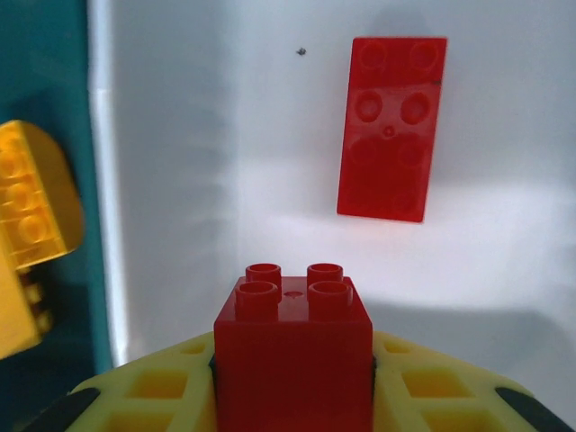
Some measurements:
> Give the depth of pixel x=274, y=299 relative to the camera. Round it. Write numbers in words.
Three inches.
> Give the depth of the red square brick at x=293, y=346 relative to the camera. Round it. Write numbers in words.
Three inches.
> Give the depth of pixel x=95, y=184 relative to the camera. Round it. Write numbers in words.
Four inches.
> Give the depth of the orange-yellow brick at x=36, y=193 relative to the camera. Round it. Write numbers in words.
Six inches.
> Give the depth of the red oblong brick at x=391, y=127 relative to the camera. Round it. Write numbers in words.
Five inches.
